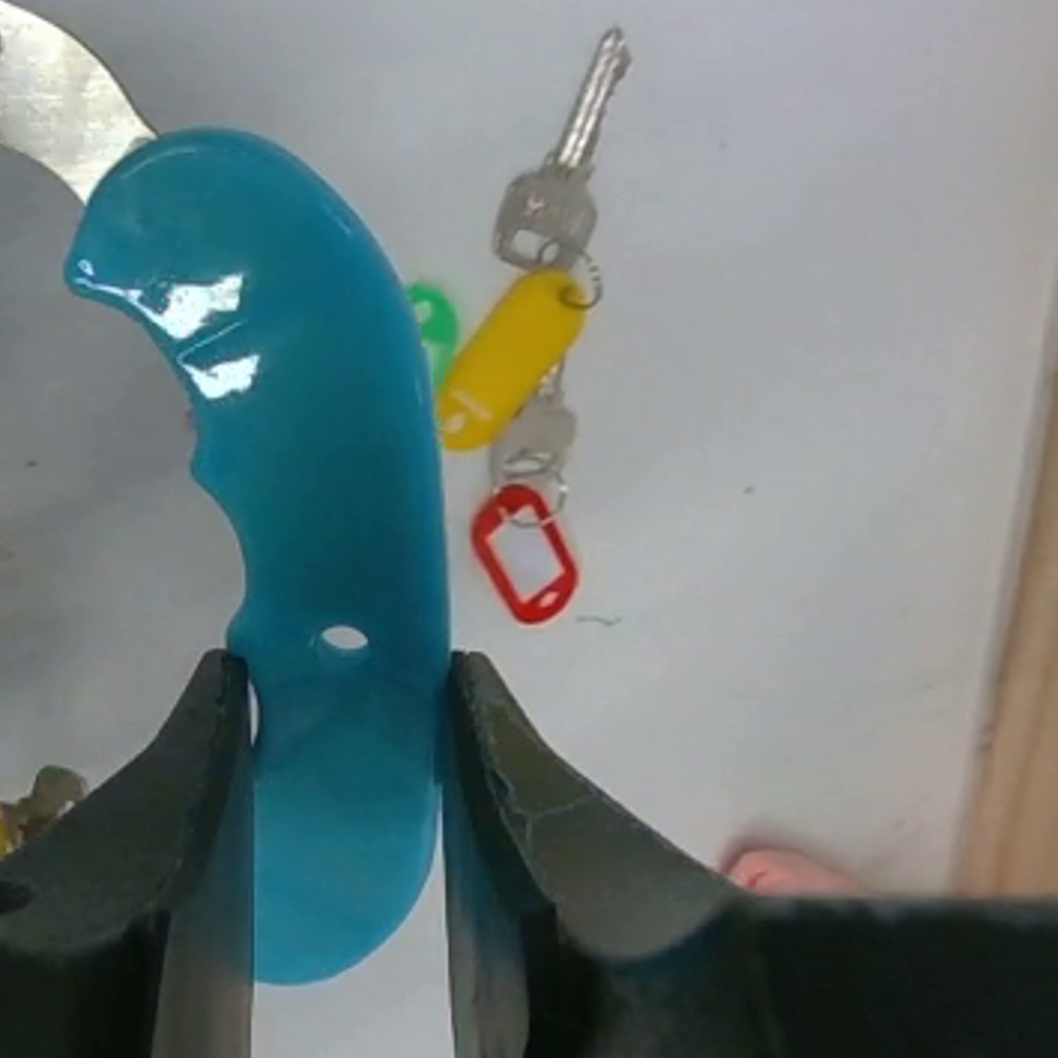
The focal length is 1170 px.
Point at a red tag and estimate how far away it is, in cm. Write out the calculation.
Position in the image: (524, 551)
Opposite edges: (488, 572), (561, 536)
Size in the image = √((561 - 488)² + (572 - 536)²) = 81 px
True size ≈ 2.2 cm
Distance from the camera = focal length × true size / size in the image = 1170 × 2.2 / 81 = 31.8 cm
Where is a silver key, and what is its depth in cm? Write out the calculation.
Position in the image: (542, 231)
Opposite edges: (527, 270), (617, 30)
Size in the image = √((617 - 527)² + (270 - 30)²) = 256 px
True size ≈ 5.3 cm
Distance from the camera = focal length × true size / size in the image = 1170 × 5.3 / 256 = 24.2 cm
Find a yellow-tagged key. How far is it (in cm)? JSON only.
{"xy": [530, 330], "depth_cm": 26.7}
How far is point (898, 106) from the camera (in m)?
0.293
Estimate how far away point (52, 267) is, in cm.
21.5
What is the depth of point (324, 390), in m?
0.119
